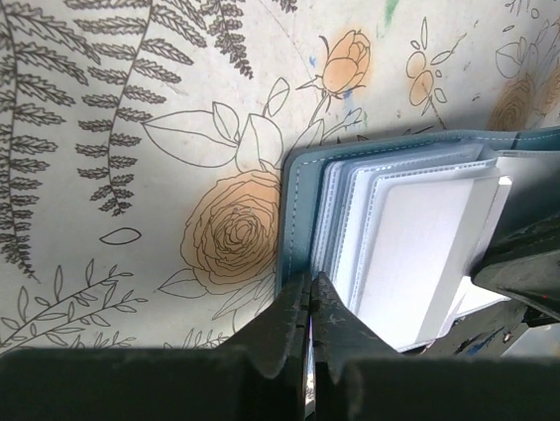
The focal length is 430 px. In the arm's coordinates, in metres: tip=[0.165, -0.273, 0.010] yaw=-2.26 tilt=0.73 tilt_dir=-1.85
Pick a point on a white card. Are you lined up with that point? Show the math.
White card: pixel (417, 251)
Spot straight below the gripper: (299, 272)
Gap right in the picture ≈ 0.037 m
Gap up in the picture ≈ 0.004 m
Picture right, in the arm's axes = (cos(yaw), sin(yaw)) = (cos(-2.26), sin(-2.26)) = (-0.636, -0.772)
Picture up, in the arm's axes = (-sin(yaw), cos(yaw)) = (0.772, -0.636)
Move = gap right × picture right + gap up × picture up = 0.037 × (-0.636, -0.772) + 0.004 × (0.772, -0.636) = (-0.020, -0.031) m
Target = tip + move = (0.165, -0.273) + (-0.020, -0.031) = (0.145, -0.304) m
Length of the move = √((-0.020)² + (-0.031)²) = 0.037 m
Lined up (within 0.02 m)? 0.037 ≥ 0.02, so no
